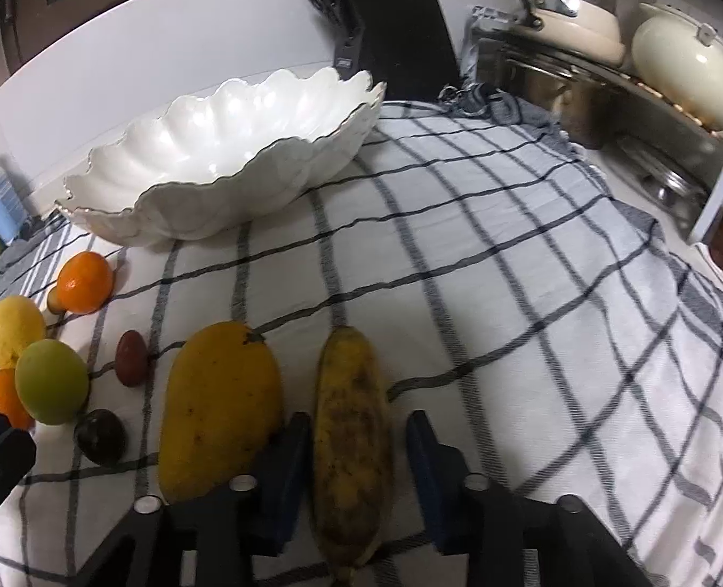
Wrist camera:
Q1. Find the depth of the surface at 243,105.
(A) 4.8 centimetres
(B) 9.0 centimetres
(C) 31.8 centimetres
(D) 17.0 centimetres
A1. (C)

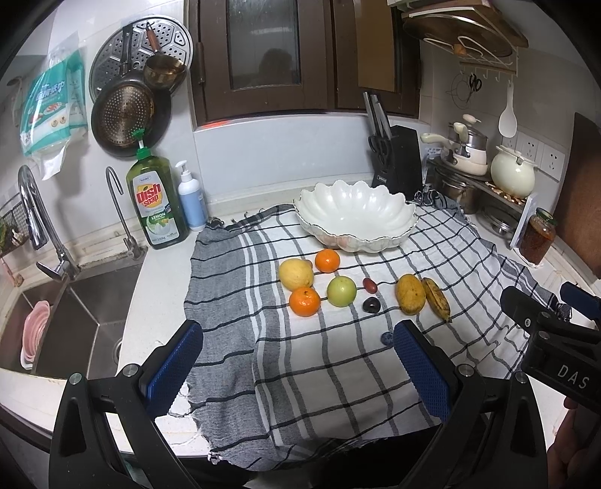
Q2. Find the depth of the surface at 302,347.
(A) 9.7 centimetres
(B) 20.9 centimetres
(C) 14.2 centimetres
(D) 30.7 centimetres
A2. (D)

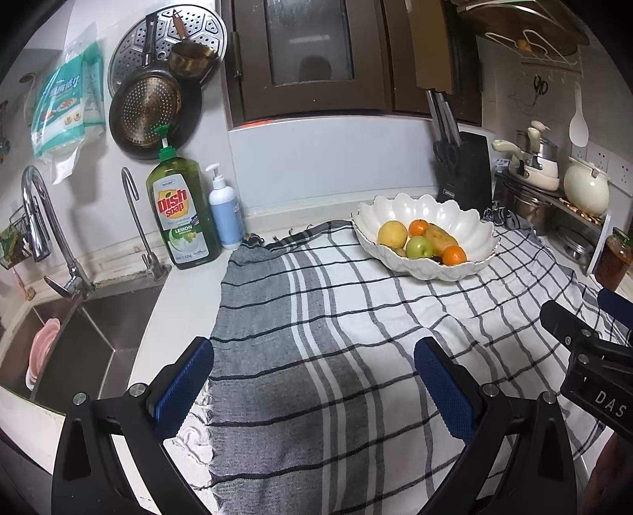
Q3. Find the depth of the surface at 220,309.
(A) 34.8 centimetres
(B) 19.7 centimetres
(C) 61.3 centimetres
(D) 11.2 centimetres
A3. (A)

